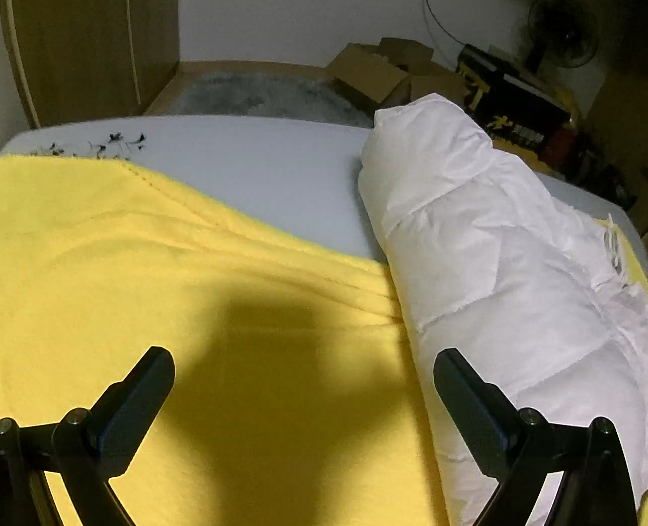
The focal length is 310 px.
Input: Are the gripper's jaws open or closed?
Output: They are open.
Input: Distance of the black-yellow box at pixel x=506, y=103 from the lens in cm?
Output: ~112.4 centimetres
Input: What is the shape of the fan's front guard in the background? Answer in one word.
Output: Round
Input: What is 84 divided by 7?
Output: 84 divided by 7 is 12.
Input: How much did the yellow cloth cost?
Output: The photo can't tell me what the yellow cloth cost.
